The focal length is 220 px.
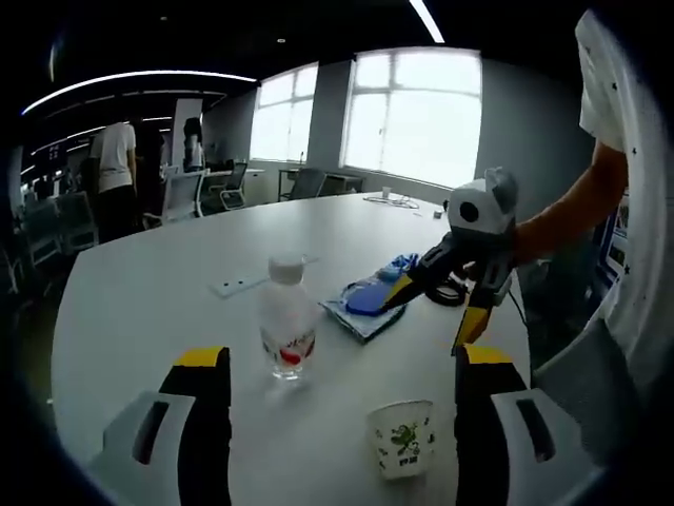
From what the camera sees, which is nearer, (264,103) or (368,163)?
(368,163)

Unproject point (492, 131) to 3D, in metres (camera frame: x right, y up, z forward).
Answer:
(1.554, 1.252, 1.672)

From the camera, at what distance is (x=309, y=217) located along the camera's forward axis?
961mm

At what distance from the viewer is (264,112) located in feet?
11.699

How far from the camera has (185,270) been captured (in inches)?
17.57

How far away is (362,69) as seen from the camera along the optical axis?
232.6 centimetres

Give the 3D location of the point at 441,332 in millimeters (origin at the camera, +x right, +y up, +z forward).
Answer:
(186, -152, 370)

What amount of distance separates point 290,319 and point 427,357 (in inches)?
9.56

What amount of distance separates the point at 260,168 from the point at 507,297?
4.319m

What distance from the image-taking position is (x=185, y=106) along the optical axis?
357.0 cm

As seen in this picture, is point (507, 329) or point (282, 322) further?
point (507, 329)

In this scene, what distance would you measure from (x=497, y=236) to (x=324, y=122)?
3.246 m

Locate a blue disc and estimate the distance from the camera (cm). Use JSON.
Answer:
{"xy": [365, 303], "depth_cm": 42.2}

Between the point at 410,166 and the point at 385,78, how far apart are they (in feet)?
4.170

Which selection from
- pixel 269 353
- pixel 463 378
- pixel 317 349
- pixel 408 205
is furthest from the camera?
pixel 408 205

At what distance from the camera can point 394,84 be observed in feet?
7.133

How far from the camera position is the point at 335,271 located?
54.8 centimetres

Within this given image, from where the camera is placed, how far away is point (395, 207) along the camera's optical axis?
1.443 metres
